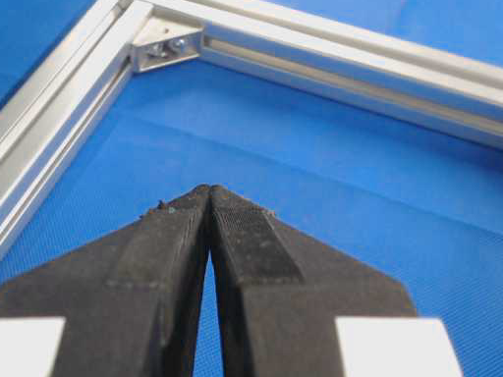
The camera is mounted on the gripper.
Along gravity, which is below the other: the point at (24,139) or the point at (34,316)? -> The point at (24,139) is lower.
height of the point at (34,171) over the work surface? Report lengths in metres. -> Its height is 0.018 meters.
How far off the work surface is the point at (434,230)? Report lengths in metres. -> Its height is 0.000 meters.
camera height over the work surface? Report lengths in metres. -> The camera is at 0.223 meters.
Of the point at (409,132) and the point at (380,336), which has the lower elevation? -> The point at (409,132) is lower.
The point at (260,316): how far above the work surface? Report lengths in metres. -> Its height is 0.169 meters.
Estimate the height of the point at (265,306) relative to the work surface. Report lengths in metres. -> Its height is 0.169 meters.
